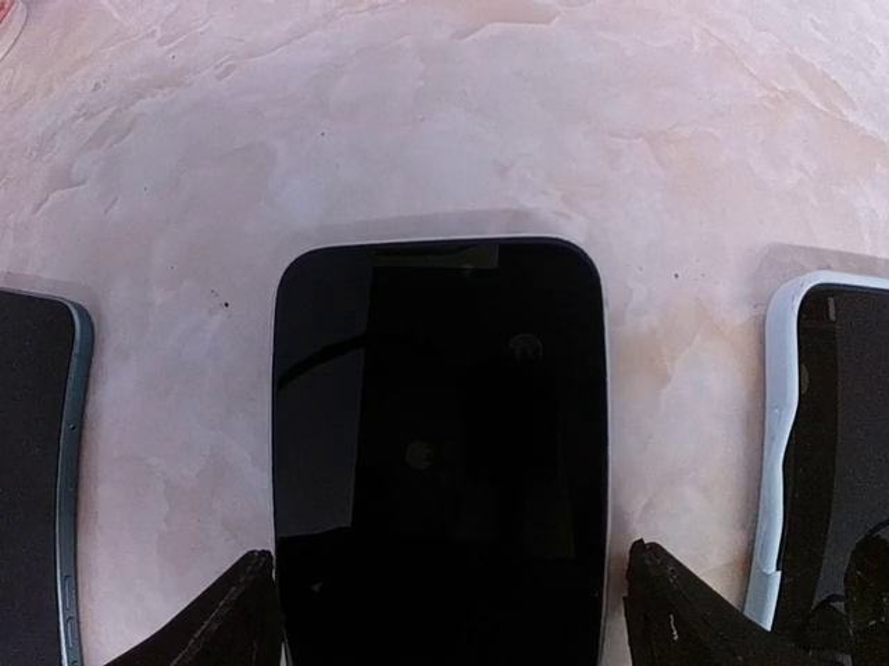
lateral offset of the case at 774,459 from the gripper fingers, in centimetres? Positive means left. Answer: -7.1
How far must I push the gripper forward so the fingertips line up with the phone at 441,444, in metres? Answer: 0.013
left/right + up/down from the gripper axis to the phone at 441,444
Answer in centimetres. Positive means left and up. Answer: (0.2, 2.6)
